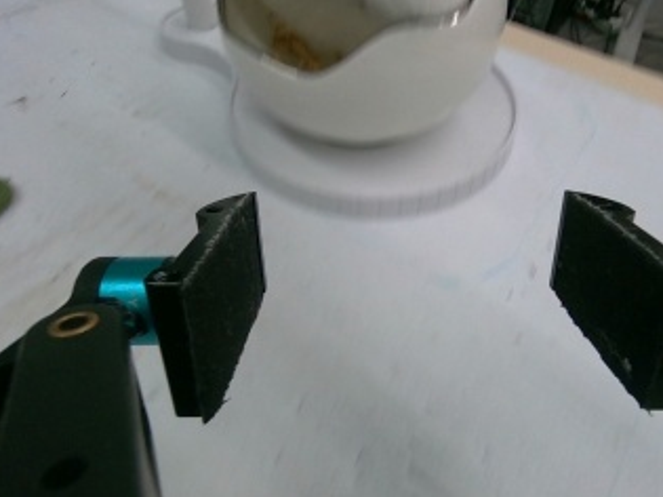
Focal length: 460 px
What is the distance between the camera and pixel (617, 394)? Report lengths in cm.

16.6

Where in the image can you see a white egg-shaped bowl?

(369, 68)

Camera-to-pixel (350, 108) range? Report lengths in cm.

19.8

